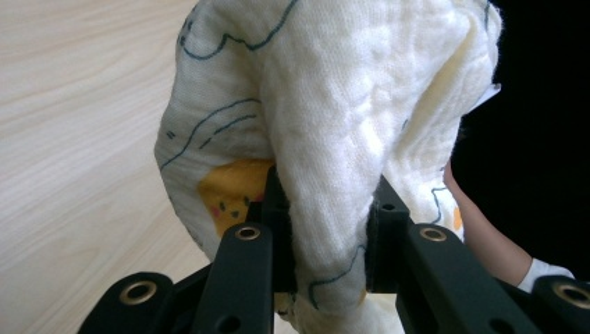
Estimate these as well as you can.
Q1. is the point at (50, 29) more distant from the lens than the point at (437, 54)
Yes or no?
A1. Yes

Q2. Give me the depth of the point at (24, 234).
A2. 21.4 cm, roughly.

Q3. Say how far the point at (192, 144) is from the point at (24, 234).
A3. Best guess: 20.7 cm.

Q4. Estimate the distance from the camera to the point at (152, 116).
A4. Depth: 30.7 cm.

